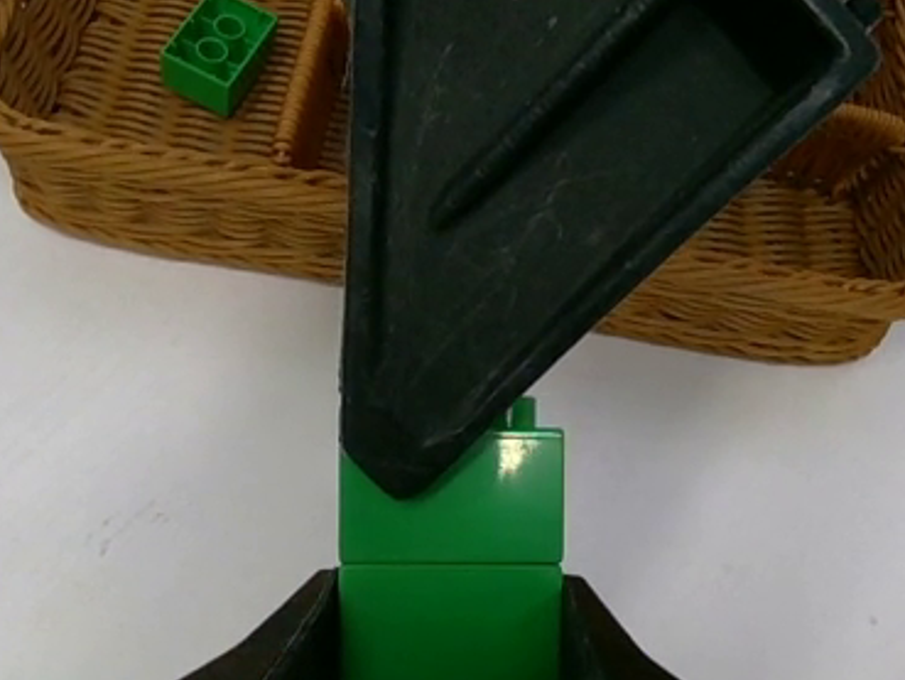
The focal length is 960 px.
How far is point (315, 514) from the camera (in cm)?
36.1
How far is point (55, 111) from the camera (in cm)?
40.4
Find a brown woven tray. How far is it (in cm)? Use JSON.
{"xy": [840, 246], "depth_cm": 44.7}
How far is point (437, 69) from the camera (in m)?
0.12
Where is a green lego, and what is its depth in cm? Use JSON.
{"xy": [212, 62], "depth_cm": 39.9}
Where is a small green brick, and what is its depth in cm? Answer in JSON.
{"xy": [430, 632], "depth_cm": 13.4}
